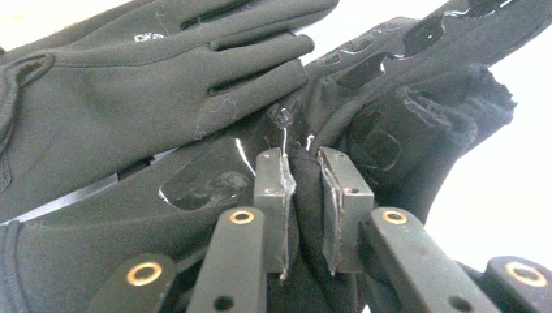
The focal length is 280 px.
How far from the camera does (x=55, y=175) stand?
0.349 feet

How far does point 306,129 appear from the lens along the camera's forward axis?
0.12 meters

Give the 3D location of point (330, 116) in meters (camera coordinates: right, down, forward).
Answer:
(0.023, -0.017, 0.122)

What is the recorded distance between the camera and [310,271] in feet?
0.29

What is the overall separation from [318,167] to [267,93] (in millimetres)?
45

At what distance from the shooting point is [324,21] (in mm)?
168

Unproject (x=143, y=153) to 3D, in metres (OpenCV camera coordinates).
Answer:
(-0.053, -0.001, 0.114)

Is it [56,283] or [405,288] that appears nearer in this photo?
[405,288]

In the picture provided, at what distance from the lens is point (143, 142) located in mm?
115

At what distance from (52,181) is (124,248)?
0.04 m

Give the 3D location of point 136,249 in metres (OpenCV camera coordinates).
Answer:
(-0.045, 0.030, 0.092)

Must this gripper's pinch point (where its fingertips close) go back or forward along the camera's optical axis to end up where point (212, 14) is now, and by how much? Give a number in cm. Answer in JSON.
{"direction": "forward", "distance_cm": 4.7}

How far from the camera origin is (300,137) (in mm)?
117

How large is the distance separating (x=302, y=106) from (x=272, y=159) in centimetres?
4.0

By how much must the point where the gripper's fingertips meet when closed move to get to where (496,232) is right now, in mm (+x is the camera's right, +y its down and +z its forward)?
(81, 25, 2)

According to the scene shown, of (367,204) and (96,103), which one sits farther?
(96,103)

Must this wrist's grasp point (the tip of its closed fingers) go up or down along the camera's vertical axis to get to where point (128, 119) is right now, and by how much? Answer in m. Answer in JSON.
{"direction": "up", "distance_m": 0.022}

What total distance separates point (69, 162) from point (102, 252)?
41 millimetres

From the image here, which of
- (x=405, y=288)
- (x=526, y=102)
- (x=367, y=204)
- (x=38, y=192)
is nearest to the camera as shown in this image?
(x=405, y=288)

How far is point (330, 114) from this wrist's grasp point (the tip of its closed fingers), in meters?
0.03

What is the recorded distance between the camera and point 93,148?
11.2 cm

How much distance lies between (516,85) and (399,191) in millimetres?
115

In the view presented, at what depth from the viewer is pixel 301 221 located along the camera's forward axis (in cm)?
9.2

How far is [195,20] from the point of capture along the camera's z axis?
15.4cm

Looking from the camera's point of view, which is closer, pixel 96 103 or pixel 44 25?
pixel 96 103

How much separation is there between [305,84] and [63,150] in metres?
0.10

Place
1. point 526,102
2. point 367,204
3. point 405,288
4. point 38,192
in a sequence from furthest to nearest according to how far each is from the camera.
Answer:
point 526,102, point 38,192, point 367,204, point 405,288
